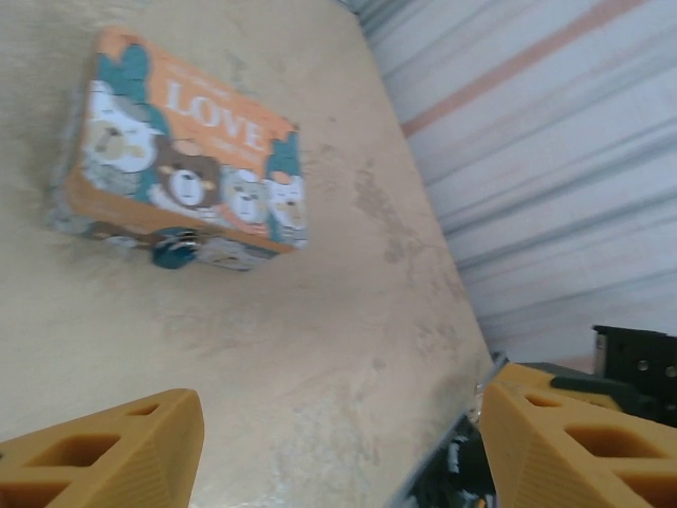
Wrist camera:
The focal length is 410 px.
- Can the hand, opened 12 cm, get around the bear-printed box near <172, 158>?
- no
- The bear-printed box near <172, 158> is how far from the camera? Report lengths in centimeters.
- 27.4 cm
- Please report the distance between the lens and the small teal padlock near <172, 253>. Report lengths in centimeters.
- 30.7 cm
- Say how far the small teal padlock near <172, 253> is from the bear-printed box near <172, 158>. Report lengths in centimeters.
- 7.3 cm
